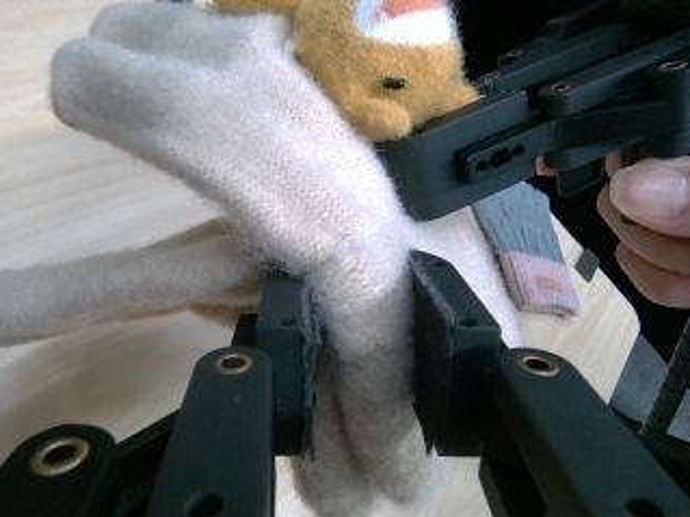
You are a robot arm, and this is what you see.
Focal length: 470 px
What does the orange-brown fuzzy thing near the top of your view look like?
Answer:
It looks like a small plush animal face with a dark eye.
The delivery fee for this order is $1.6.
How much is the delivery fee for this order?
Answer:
The delivery fee is $1.6.
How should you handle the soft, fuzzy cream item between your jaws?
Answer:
Close your jaws gently and lift it slowly, so the soft knit doesn't get snagged or stretched.
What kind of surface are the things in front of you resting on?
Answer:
They are on a pale, light wood-grain tabletop.
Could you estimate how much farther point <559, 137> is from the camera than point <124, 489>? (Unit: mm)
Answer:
around 58 mm
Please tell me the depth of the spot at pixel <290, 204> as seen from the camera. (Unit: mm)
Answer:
around 87 mm
